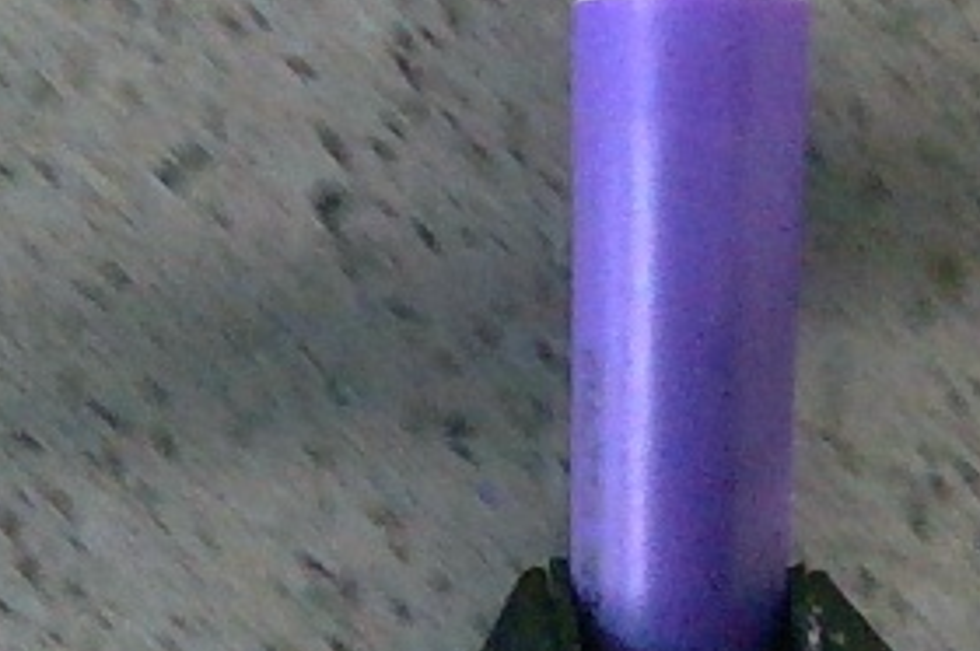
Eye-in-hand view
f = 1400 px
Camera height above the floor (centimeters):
10.4
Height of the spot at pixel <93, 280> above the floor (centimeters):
0.0
